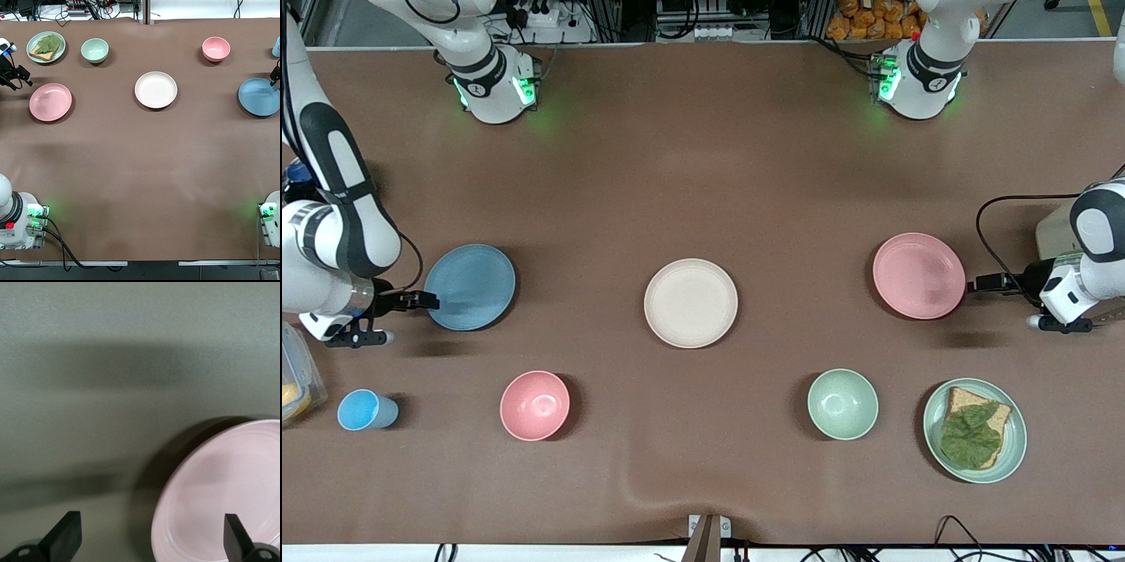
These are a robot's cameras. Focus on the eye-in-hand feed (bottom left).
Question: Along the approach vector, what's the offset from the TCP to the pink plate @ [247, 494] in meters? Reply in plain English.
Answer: 0.094 metres more.

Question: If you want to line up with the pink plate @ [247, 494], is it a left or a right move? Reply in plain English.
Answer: It's right for the pink plate @ [247, 494].

